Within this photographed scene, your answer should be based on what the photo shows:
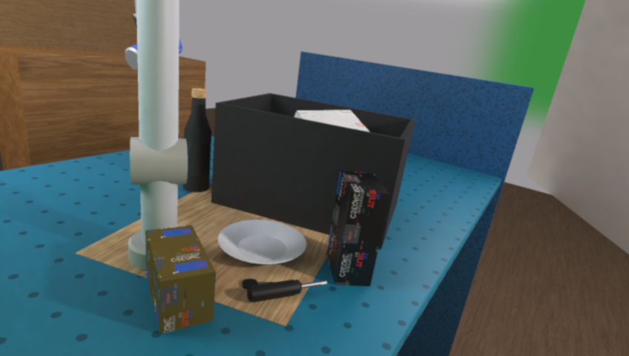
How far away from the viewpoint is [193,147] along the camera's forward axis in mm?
841

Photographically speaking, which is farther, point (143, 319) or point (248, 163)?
point (248, 163)

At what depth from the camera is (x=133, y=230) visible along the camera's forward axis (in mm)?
684

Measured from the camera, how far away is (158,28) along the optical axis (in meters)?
0.489

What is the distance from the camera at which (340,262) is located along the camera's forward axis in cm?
59.4

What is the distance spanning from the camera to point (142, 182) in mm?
540

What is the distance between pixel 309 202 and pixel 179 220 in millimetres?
256

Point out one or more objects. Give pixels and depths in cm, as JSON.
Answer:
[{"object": "plate", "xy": [262, 242], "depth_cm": 69.7}, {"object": "screwdriver", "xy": [278, 289], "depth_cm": 54.9}, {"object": "box", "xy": [179, 278], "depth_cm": 45.1}]

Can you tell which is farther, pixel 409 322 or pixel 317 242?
pixel 317 242

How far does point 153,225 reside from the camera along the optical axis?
1.864 ft

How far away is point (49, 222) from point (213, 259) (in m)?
0.311

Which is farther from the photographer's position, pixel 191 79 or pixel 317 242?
pixel 191 79

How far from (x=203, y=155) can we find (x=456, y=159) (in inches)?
37.65

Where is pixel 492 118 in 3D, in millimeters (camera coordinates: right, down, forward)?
(618, -207, 1316)

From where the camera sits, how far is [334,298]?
577mm

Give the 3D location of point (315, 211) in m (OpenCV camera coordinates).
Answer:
(0.002, 0.068, 0.761)

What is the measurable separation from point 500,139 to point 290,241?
95.7 cm

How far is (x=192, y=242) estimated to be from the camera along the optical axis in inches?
20.79
